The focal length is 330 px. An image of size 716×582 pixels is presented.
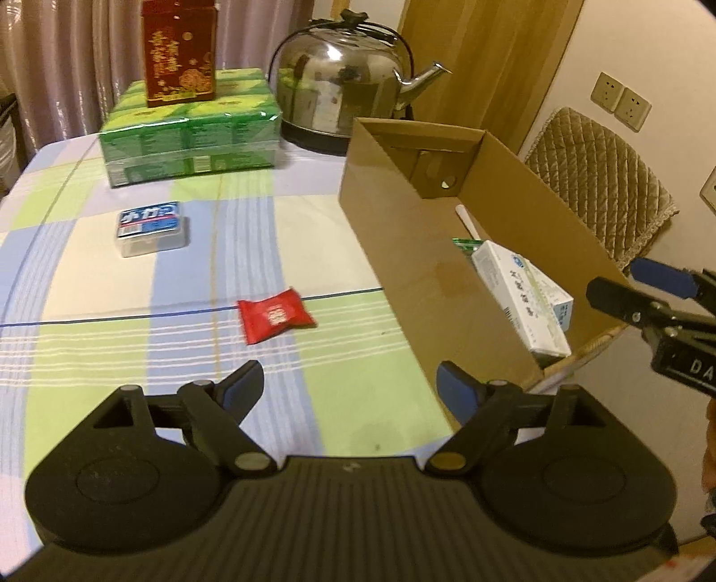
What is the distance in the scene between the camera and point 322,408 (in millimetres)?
268

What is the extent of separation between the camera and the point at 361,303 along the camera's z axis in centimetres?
34.4

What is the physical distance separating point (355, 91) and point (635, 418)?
0.909m

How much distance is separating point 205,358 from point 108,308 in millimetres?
123

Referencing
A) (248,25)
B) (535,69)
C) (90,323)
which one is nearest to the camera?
(90,323)

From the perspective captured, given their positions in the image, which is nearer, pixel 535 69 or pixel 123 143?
pixel 123 143

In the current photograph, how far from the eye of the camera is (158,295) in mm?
287

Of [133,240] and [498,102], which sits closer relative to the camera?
[133,240]

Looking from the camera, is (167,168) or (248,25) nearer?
(167,168)

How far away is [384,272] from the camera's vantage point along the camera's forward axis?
1.141ft

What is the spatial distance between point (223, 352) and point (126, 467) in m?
0.234

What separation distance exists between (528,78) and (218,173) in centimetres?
75.9

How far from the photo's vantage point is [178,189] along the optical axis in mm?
386

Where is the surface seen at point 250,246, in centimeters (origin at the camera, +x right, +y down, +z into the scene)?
(-12.1, -5.5, 35.6)

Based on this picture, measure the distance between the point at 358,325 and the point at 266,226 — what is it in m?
0.165

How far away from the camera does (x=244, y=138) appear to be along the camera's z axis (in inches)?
15.43

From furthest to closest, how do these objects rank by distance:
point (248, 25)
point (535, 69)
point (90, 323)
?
point (248, 25), point (535, 69), point (90, 323)

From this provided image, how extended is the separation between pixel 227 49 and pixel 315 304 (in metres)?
1.366

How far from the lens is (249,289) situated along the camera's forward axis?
321 millimetres

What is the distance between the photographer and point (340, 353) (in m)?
0.305

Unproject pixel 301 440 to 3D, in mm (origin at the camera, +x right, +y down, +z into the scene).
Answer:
(-47, 114, 245)

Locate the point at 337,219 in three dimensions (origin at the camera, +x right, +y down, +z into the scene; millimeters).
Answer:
(-29, -96, 414)

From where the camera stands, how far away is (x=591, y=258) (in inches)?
12.18
